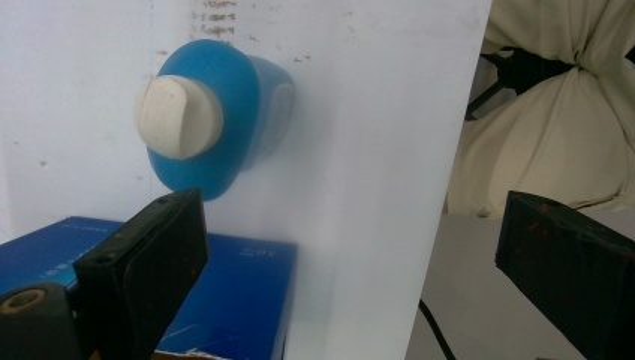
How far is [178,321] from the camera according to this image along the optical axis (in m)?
0.207

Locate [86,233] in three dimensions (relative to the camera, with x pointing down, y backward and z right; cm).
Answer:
(4.9, -30.4, -21.9)

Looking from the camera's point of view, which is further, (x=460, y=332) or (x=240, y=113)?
(x=460, y=332)

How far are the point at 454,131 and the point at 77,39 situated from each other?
37.6 cm

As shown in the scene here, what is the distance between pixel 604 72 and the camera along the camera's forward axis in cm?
43.7

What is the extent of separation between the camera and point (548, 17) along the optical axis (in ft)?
1.417

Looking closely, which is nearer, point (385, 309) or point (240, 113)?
point (240, 113)

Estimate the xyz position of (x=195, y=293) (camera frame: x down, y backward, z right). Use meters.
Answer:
(0.083, -0.240, -0.091)

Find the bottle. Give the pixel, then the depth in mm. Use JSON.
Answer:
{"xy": [235, 105], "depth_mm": 148}

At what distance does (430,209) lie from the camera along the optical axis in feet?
1.125

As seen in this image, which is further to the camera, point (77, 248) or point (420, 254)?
point (420, 254)

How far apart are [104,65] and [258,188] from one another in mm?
188

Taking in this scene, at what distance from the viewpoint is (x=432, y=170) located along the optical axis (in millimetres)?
335

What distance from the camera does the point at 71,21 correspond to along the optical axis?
30.2 centimetres

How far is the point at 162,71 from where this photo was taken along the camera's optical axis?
0.501 feet

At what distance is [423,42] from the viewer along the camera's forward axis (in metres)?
0.309

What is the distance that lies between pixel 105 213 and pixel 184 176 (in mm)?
251

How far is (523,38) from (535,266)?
0.499 meters
